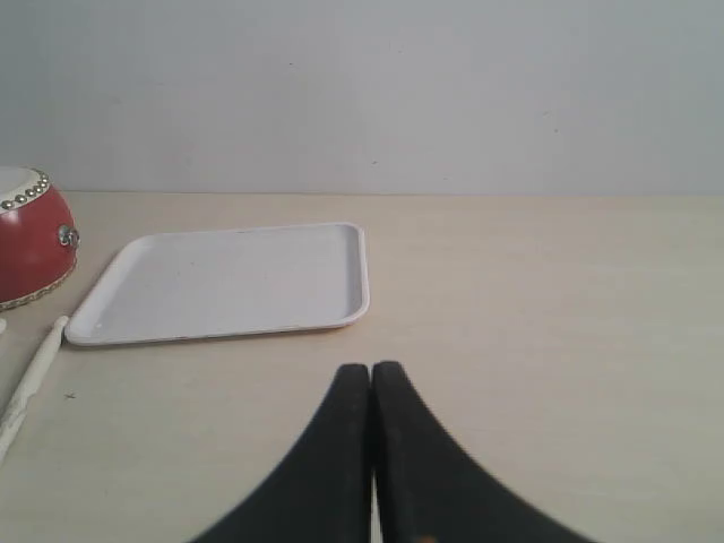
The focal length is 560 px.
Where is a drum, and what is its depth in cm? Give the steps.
Position in the image: (39, 236)
Endpoints: (39, 172), (39, 296)
Apparent size = 296 - 172 = 124 px
True size ≈ 12.1 cm
Depth = focal length · true size / apparent size = 560 · 12.1 / 124 = 54.6 cm
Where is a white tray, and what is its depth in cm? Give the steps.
Position in the image: (189, 285)
Endpoints: (91, 292), (365, 272)
Apparent size = √((365 - 91)² + (292 - 272)²) = 275 px
True size ≈ 26.3 cm
Depth = focal length · true size / apparent size = 560 · 26.3 / 275 = 53.6 cm
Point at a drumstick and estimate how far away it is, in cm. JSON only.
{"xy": [31, 381], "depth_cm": 44.1}
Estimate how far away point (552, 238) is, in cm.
59.5
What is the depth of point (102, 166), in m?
0.78
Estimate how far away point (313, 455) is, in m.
0.08
